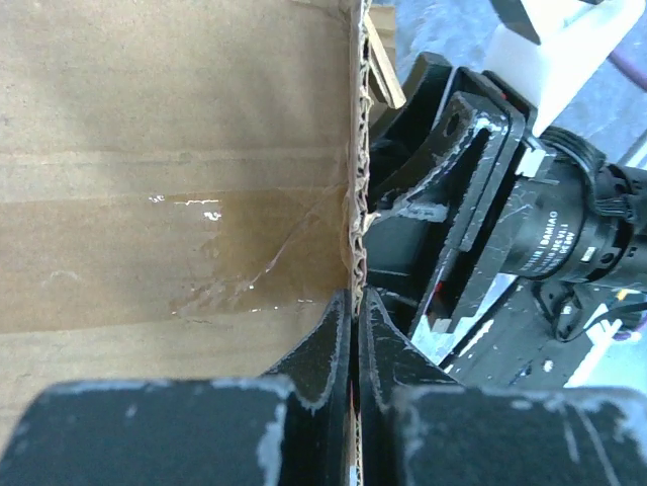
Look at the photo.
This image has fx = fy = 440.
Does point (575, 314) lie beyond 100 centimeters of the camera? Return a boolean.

false

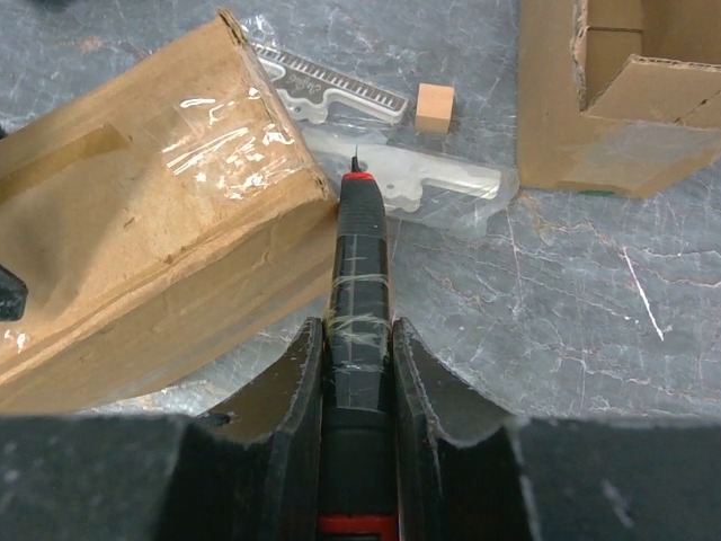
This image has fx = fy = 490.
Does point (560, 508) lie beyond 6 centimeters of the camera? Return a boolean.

false

